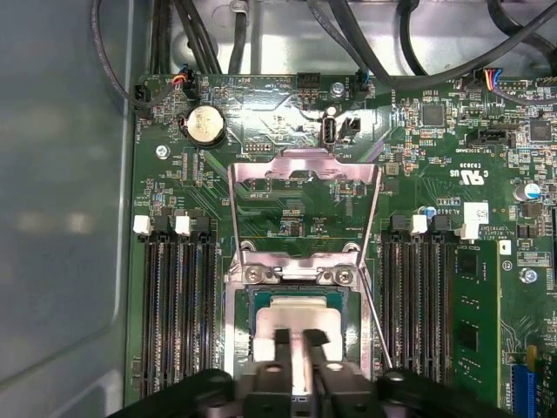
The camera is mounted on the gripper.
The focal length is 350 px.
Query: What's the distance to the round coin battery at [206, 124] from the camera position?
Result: About 0.182 meters.
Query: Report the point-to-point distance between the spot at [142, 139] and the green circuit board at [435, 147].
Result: About 0.159 meters.
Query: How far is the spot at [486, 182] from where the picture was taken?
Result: About 0.183 meters.
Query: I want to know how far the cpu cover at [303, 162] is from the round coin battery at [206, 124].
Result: About 0.068 meters.
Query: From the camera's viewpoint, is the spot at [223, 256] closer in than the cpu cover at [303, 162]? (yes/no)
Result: No.
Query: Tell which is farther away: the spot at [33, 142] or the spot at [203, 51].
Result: The spot at [203, 51].
